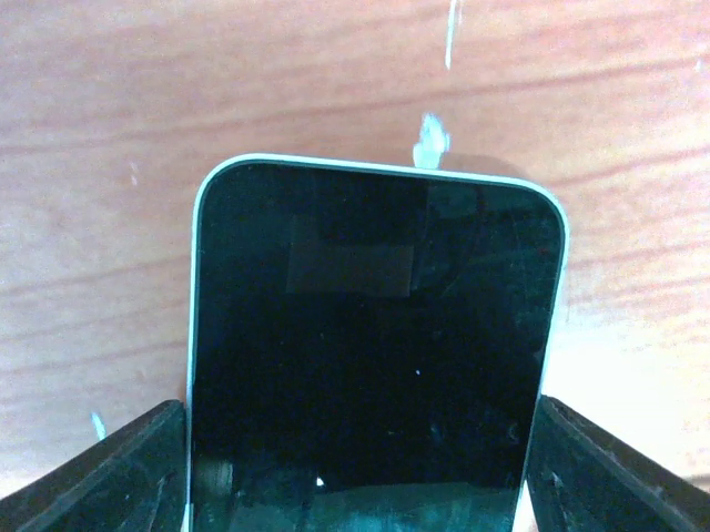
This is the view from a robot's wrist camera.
* **depth reading for the surface at (470, 212):** 83 millimeters
* **viewer distance to the surface at (683, 163):** 86 millimeters
* **measured distance the surface at (658, 369) to the surface at (470, 212):** 58 millimeters
* **depth of the surface at (655, 212):** 88 millimeters
* **the surface at (273, 392) ↔ the surface at (499, 390) distance:** 47 millimeters
* **range to the surface at (393, 302):** 87 millimeters
* **distance camera to the surface at (658, 369):** 96 millimeters
